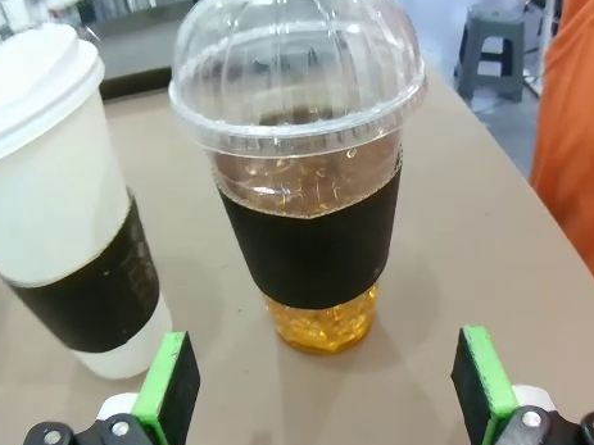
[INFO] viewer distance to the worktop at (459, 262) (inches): 10.7
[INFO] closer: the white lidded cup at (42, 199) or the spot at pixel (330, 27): spot at pixel (330, 27)
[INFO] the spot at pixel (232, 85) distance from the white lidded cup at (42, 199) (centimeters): 8.1
